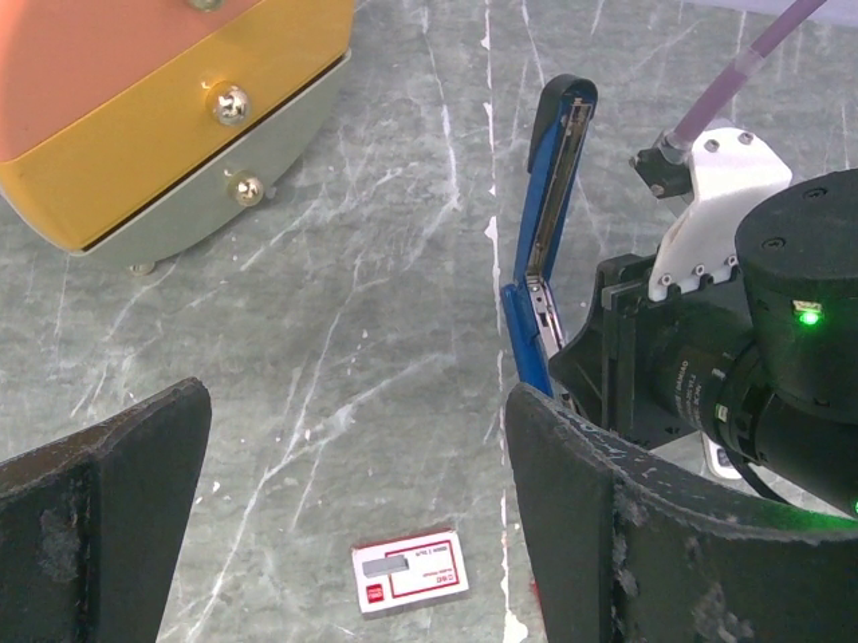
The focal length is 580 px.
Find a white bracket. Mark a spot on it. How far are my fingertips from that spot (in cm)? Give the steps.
Where the fingertips would meet: at (355, 393), depth ~ 14.9 cm
White bracket: at (738, 168), depth ~ 24.1 cm
Forward = object depth - fingertip depth = 24.1 - 14.9 = 9.2 cm
Right of the fingertips ~ 15.7 cm
Down from the fingertips ~ -8.3 cm
Total distance = sqrt(forward**2 + right**2 + down**2) = sqrt(9.2**2 + 15.7**2 + (-8.3)**2) = 20.0 cm
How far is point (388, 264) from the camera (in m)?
0.443
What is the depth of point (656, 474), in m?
0.087
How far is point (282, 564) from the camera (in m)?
0.365
